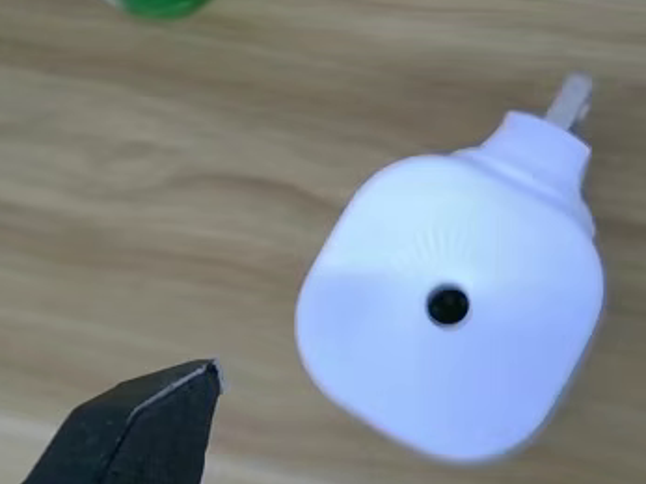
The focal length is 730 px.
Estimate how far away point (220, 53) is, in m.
0.205
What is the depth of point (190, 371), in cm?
10.0
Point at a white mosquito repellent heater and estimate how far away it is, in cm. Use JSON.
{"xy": [453, 296], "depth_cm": 12.5}
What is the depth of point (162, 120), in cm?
20.3
